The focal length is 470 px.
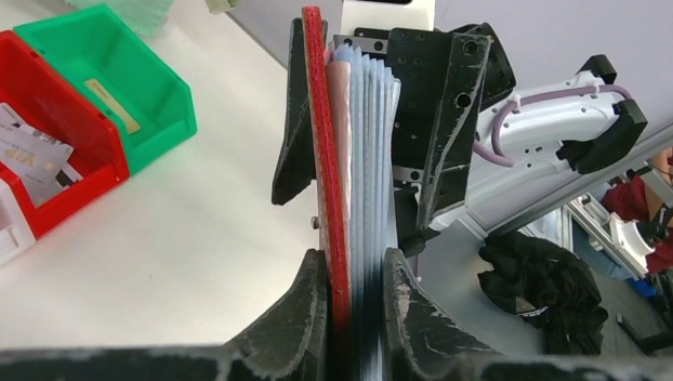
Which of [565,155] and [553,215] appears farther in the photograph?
[553,215]

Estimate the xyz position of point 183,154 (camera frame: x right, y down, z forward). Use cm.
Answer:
(-20.2, -4.8, 63.4)

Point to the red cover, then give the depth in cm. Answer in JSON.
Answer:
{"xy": [324, 130], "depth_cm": 11.9}

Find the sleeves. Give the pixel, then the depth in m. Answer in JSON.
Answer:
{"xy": [370, 150], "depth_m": 0.125}

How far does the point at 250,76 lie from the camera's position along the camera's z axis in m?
0.799

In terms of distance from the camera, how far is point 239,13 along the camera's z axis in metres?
0.868

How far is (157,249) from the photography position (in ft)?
1.786

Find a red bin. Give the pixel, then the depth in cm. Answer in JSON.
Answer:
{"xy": [78, 167], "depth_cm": 53.3}

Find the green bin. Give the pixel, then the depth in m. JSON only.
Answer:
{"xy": [142, 86], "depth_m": 0.612}

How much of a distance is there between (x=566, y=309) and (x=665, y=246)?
2.485 ft

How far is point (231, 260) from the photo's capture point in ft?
1.956

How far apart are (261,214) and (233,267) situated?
0.319ft

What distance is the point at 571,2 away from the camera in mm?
704

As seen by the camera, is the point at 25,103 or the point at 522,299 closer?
the point at 25,103

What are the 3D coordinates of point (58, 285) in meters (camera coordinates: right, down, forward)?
(-0.269, 0.092, 0.467)

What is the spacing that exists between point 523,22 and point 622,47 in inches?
6.35

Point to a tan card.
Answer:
(111, 105)

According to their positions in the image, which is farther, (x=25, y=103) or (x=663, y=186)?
(x=663, y=186)

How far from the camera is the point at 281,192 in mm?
240

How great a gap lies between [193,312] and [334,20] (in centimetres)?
57.1

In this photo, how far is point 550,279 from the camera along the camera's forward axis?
909mm

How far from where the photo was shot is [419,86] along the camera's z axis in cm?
28.6
